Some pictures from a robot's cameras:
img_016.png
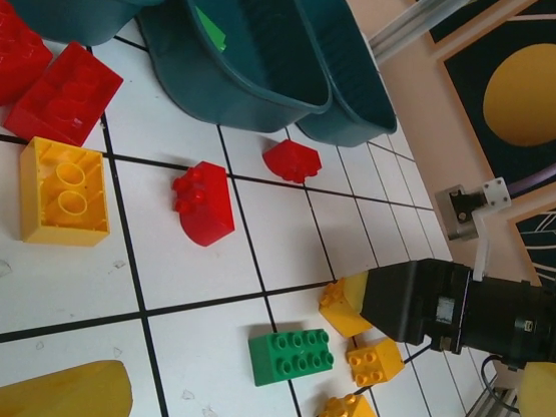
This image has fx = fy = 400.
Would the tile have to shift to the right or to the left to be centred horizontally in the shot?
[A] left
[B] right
B

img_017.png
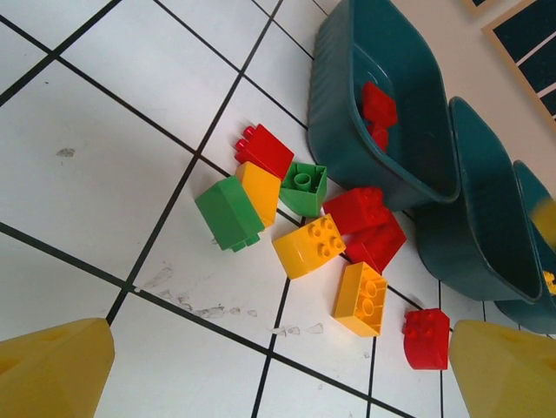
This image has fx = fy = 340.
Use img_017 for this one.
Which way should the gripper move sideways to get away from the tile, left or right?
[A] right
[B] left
A

